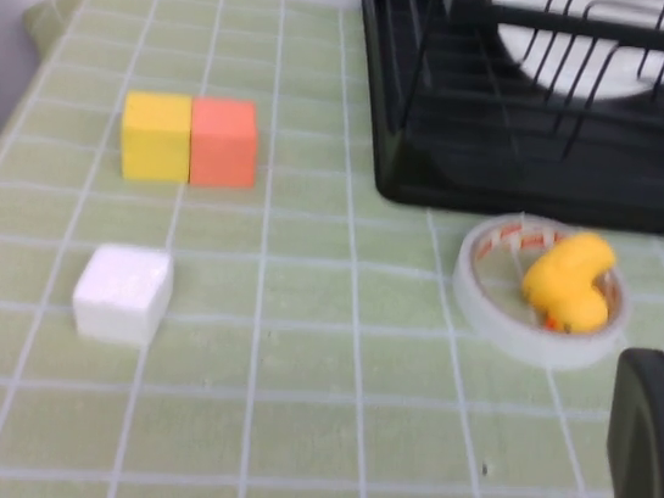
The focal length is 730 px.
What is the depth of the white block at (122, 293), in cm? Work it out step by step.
True span: about 4.5 cm
Edges: (114, 343), (130, 247)
Span in pixels = sqrt((130 - 114)^2 + (343 - 247)^2) = 97 px
Distance = focal length * true span / span in pixels = 730 * 4.5 / 97 = 33.9 cm
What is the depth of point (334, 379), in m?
0.35
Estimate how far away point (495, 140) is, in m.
0.49
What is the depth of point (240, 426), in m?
0.33
